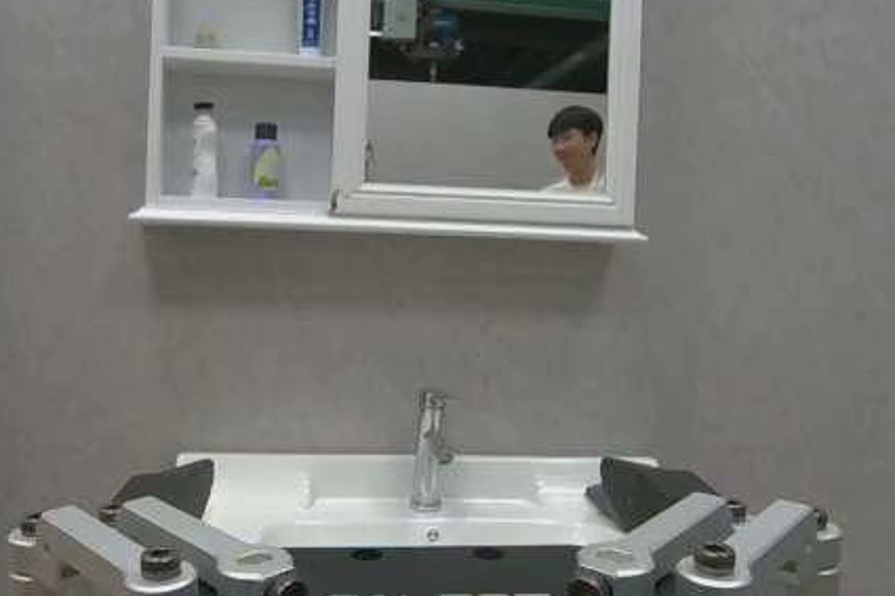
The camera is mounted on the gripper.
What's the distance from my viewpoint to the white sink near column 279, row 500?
50 inches or so.
